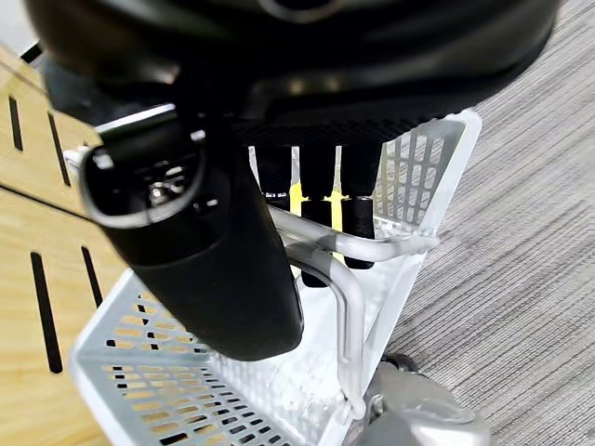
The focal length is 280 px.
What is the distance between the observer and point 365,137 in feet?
0.249

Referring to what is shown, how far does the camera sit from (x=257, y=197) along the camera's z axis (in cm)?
6.6

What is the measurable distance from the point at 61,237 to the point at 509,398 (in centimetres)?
85.6

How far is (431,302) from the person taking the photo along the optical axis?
1.878ft

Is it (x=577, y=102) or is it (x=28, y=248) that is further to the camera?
(x=577, y=102)

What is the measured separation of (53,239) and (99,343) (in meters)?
0.323

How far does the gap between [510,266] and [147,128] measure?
681mm

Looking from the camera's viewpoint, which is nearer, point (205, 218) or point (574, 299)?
point (205, 218)

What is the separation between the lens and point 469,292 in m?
0.562

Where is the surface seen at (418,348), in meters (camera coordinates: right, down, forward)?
(0.240, 0.229, 0.553)

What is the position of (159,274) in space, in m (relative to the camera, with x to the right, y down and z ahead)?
(-0.030, 0.009, 0.061)

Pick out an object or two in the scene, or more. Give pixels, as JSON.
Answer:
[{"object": "handle", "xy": [349, 307]}]

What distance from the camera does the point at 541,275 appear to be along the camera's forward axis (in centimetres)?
53.7

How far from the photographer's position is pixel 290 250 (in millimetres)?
101

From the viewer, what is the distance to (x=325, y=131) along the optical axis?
0.229ft

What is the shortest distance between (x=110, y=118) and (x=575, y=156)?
0.825 m

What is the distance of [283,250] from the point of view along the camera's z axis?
7.9 centimetres

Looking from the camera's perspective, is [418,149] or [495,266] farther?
[495,266]
